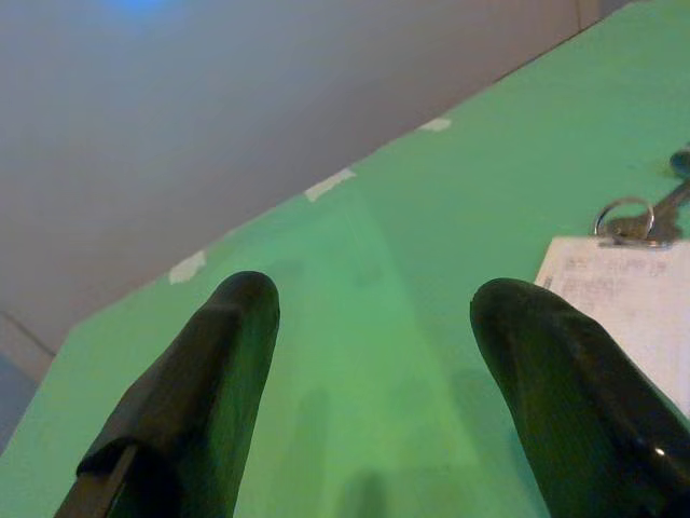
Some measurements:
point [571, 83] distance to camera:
32.2 cm
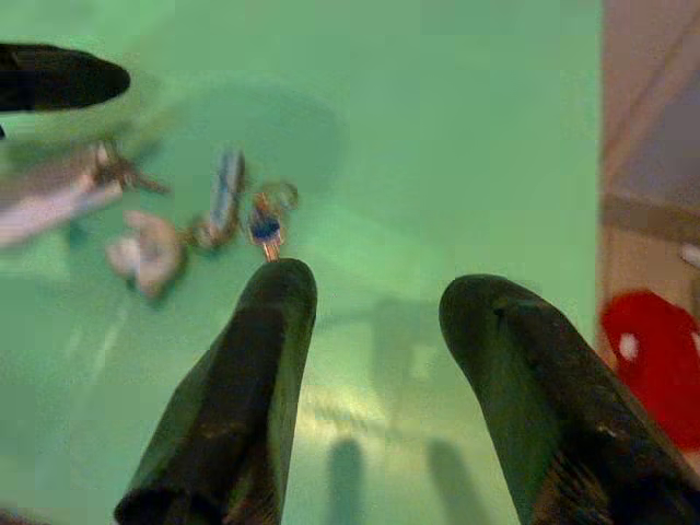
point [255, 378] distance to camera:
6.1 cm
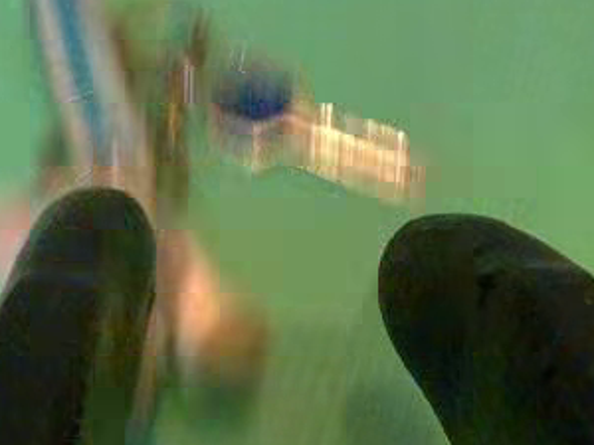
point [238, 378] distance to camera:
11.7 cm
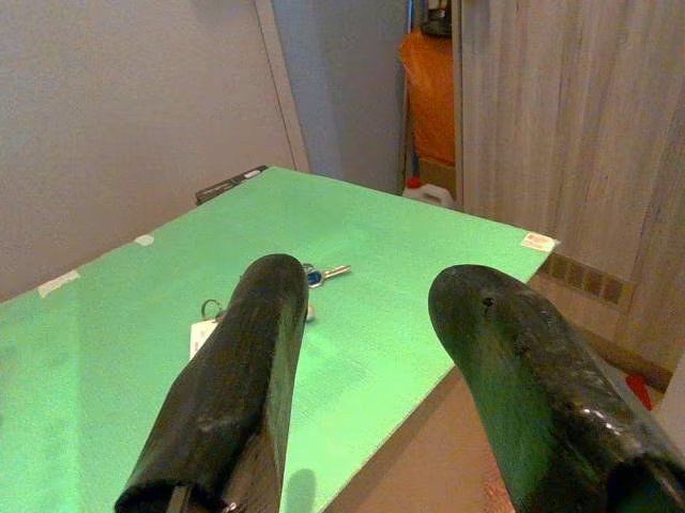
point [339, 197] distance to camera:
55.4 cm
